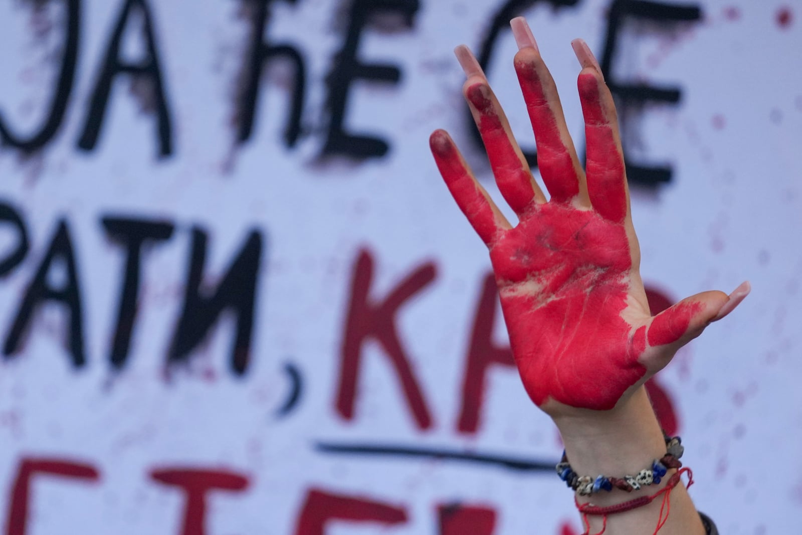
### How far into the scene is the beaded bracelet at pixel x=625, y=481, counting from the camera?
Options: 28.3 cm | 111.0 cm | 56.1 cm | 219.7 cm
56.1 cm

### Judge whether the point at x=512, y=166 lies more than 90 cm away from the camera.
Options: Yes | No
No

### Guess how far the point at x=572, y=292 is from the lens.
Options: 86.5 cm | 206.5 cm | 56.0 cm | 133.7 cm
56.0 cm

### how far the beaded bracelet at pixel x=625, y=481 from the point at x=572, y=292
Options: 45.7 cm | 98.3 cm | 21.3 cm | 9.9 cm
9.9 cm

